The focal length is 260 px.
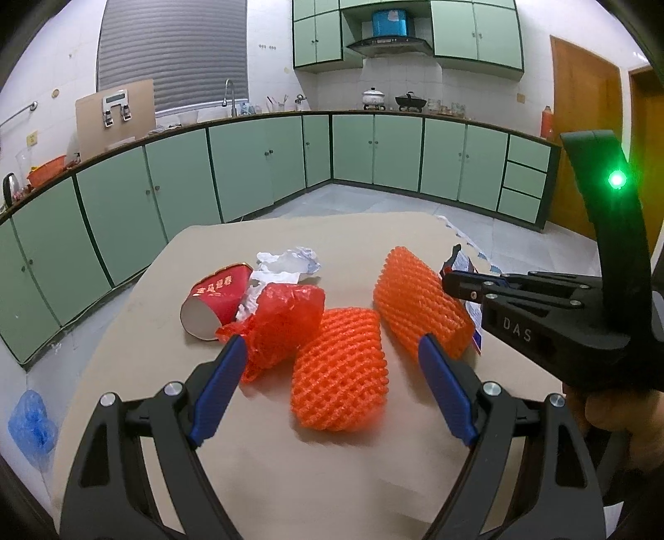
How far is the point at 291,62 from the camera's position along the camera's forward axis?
6.991ft

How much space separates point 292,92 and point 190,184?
1823 mm

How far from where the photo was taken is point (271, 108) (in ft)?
7.18

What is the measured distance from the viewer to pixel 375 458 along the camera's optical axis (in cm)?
14.6

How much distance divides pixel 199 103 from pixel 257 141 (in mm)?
710

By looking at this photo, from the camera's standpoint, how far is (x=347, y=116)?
2.14 meters

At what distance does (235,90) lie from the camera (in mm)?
1781

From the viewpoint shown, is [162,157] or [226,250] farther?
[162,157]

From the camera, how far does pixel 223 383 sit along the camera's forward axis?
0.283 ft

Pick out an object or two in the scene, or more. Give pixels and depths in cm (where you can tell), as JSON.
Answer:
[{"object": "red paper cup", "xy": [216, 301], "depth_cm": 23.0}, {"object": "blue plastic bag", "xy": [31, 424]}, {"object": "beige table", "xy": [365, 236], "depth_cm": 42.0}, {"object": "red plastic bag", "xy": [282, 320], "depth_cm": 18.3}]

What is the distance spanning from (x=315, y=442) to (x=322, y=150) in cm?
254.2

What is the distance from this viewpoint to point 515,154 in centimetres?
148.9

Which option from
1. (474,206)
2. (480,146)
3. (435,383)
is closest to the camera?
(435,383)

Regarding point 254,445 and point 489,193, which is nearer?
point 254,445

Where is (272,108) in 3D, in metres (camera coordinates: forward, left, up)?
(2.194, 0.628, 1.700)

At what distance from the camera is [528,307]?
0.305 ft

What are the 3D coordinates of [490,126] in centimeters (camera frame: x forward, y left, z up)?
(149.2, -125.1, 116.3)

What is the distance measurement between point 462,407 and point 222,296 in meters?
0.23
